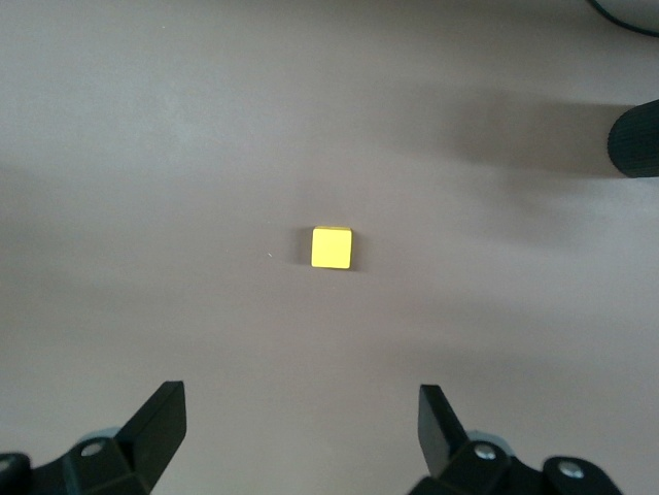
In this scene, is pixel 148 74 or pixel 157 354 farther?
pixel 157 354

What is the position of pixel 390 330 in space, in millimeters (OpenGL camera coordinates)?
(85, -118, -580)

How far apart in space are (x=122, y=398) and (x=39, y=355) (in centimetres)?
14.0

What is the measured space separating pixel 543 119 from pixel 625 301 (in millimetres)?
287

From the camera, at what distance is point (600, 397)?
1.923 feet

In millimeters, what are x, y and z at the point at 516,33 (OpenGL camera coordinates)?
(243, 284, -521)

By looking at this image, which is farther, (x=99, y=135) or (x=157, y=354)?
(x=157, y=354)

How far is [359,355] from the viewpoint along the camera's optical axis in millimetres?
586

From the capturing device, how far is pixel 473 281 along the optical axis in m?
0.567

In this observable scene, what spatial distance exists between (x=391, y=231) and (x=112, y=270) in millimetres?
408

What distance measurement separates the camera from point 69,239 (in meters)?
0.573

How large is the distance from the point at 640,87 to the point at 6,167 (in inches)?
34.65

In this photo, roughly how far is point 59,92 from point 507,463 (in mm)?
670

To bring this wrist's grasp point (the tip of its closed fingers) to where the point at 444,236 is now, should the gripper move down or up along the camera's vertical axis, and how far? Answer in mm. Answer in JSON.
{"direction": "up", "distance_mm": 77}

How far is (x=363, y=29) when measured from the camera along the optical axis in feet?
1.722

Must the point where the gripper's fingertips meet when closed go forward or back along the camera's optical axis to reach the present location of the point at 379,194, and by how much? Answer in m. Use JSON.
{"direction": "forward", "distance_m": 0.390}

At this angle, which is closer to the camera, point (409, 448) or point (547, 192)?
point (547, 192)

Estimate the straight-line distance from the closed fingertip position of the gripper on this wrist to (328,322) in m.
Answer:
0.419

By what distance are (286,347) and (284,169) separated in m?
0.256

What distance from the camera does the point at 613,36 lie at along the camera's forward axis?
51.9 cm

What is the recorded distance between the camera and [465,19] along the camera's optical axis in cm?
52.0

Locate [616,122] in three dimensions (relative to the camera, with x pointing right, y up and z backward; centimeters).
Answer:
(38.1, 17.0, -52.9)

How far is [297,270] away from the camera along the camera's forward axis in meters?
0.571

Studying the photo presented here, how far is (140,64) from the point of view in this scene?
53.7cm

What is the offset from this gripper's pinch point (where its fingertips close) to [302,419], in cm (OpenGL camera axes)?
(-3.5, -19.8, -43.9)
